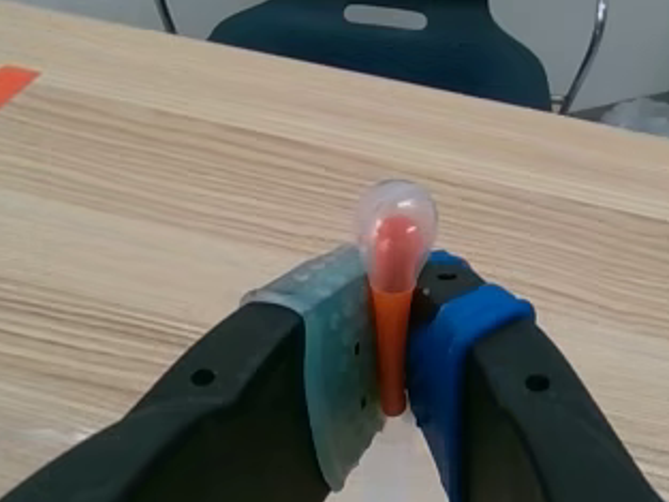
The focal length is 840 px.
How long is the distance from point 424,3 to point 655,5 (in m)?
0.686

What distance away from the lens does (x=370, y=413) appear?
122 millimetres

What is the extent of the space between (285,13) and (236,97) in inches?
27.38

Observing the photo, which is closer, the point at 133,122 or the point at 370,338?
the point at 370,338

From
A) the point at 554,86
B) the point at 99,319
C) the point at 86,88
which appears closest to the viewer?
the point at 99,319

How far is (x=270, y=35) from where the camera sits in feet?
3.505

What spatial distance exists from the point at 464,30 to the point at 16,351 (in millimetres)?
882

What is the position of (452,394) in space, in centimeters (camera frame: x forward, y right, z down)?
(10.0, 1.4, 1.7)

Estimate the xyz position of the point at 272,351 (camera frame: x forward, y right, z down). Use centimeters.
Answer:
(9.6, -0.7, 1.1)

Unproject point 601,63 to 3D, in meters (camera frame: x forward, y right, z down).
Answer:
(1.608, 0.528, -0.375)

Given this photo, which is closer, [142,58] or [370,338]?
[370,338]

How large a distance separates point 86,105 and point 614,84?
56.60 inches

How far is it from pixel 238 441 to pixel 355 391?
3.0cm

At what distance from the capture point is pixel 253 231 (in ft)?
1.204

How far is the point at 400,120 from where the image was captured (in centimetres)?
43.3

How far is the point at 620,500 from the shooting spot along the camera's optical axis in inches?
2.64

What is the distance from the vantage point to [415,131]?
0.426 metres

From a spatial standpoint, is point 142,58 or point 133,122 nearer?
point 133,122

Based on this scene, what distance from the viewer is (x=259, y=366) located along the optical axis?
93 mm

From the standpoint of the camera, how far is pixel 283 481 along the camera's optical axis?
100 millimetres

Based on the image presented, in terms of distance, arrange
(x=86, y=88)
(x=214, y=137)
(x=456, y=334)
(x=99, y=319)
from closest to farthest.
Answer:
(x=456, y=334) < (x=99, y=319) < (x=214, y=137) < (x=86, y=88)

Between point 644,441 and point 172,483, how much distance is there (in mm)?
247

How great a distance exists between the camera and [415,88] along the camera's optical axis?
17.93 inches
